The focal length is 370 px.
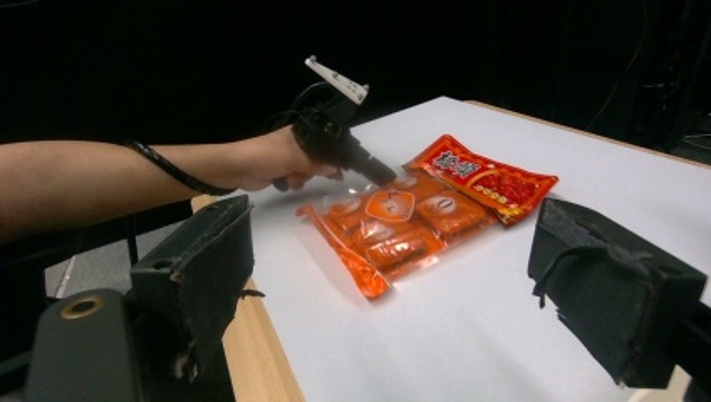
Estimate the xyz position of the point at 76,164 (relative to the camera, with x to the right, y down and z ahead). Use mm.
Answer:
(-284, -36, 369)

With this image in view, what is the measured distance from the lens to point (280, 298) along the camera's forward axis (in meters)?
0.347

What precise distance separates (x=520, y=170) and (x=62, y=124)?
121.9cm

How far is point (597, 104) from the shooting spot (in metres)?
1.429

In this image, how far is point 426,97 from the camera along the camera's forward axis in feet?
5.215

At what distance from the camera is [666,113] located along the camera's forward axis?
153.1 cm

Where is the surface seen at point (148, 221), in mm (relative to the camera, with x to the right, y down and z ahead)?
(-820, 86, 1444)

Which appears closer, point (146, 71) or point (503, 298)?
point (503, 298)

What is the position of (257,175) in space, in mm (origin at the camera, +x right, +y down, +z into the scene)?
(-115, -30, 431)

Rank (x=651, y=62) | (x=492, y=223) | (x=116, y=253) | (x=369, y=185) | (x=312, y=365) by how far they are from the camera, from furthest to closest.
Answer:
(x=116, y=253), (x=651, y=62), (x=369, y=185), (x=492, y=223), (x=312, y=365)

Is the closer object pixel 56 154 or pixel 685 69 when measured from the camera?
pixel 56 154

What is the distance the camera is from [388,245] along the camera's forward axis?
0.365 meters

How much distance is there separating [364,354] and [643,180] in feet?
1.235

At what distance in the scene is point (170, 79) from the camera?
109.7 cm

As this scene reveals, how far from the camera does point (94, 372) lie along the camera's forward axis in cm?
4.9

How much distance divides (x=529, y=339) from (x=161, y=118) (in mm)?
1189

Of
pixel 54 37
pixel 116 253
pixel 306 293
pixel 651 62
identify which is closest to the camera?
pixel 306 293

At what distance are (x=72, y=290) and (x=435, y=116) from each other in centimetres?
159.3

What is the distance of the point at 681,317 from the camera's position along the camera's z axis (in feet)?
0.200

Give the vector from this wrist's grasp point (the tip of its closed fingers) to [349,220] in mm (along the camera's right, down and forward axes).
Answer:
(-14, 16, 297)

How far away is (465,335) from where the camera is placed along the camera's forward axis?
282 millimetres

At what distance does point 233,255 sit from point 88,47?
1.224 m

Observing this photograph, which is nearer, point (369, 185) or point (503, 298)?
point (503, 298)

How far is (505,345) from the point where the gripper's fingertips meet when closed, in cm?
21.4

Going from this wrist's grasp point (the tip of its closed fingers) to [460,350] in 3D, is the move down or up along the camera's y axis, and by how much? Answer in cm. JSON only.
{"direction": "down", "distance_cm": 10.6}

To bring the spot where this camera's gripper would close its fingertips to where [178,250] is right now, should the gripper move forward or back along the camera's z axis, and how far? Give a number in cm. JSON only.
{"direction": "back", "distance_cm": 4.2}

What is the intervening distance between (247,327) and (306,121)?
22.1cm
